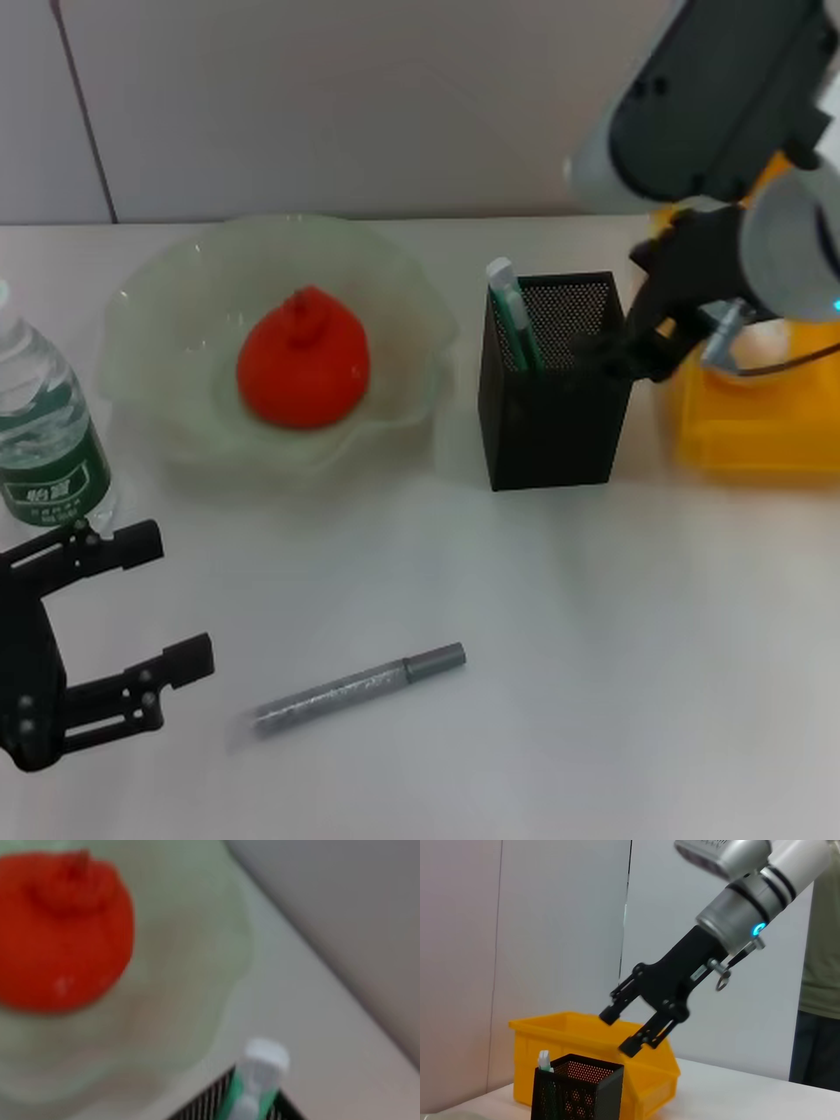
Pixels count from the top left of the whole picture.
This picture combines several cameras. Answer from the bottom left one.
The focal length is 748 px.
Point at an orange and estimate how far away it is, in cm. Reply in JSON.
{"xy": [42, 929], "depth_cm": 33.6}
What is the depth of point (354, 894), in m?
0.43
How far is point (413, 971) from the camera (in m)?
0.42
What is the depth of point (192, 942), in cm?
40.5
